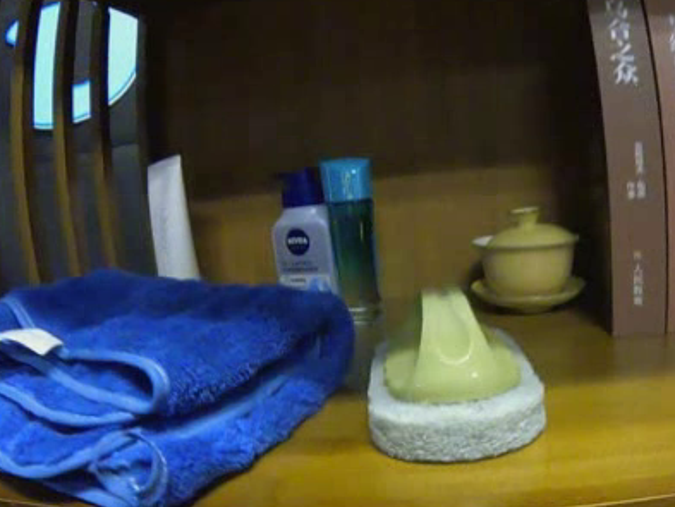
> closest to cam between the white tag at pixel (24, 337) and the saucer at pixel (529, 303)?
the white tag
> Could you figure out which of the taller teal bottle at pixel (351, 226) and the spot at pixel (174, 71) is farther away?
the spot at pixel (174, 71)
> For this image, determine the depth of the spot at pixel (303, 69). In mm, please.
504 mm
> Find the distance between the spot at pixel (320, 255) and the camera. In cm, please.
45.7 cm
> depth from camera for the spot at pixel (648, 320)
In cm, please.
31.2 cm
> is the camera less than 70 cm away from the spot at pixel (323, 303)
yep
